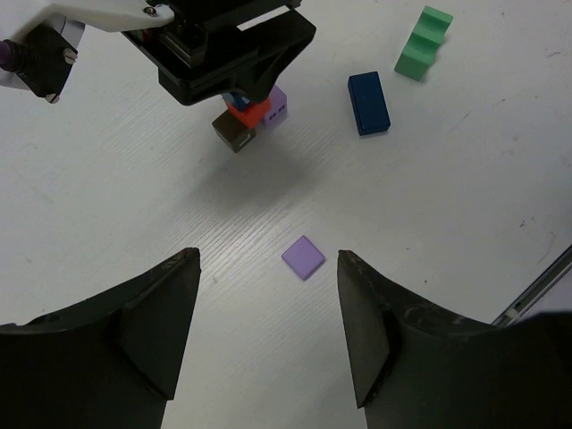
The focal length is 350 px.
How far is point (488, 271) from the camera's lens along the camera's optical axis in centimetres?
33.0

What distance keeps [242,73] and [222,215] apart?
159mm

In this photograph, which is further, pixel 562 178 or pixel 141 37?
pixel 562 178

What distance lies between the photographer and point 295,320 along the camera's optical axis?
331 mm

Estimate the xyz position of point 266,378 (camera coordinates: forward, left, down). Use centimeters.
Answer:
(32.4, 1.2, 14.9)

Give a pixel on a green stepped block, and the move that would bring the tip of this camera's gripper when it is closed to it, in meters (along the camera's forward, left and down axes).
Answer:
[424, 43], offset (0.194, -0.149, -0.189)

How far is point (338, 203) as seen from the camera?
1.135 feet

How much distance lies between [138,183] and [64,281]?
4.77 inches

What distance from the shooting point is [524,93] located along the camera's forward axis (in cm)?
35.6

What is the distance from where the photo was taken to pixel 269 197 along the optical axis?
0.350 m

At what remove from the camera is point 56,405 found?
0.199 ft

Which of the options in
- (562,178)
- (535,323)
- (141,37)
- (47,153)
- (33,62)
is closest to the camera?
(535,323)

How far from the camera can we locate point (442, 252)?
0.334 meters

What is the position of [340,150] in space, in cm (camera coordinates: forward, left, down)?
(35.4, -6.2, -6.8)

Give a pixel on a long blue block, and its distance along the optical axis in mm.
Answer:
[369,103], 347 mm

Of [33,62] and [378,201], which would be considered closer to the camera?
[33,62]

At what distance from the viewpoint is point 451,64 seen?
1.193 feet

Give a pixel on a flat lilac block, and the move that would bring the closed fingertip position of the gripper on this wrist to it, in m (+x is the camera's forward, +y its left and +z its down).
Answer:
(304, 257), offset (0.177, -0.029, 0.020)

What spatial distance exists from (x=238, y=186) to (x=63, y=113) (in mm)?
210

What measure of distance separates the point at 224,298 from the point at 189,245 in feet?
0.208
